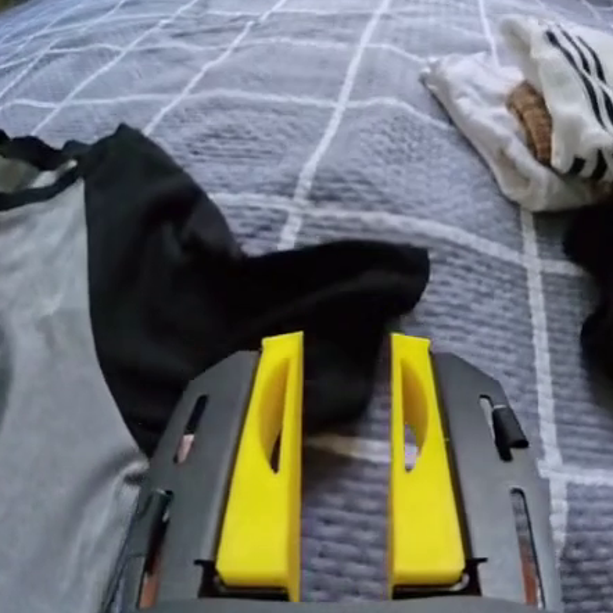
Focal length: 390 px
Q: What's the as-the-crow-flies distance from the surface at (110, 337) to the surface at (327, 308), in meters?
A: Approx. 0.151 m.
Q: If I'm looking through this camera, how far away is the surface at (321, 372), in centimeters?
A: Approx. 23.4 cm.
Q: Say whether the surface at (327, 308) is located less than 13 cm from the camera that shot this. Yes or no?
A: No.
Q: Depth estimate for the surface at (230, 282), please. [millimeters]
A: Approx. 261 mm.
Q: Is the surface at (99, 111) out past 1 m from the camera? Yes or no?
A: No.
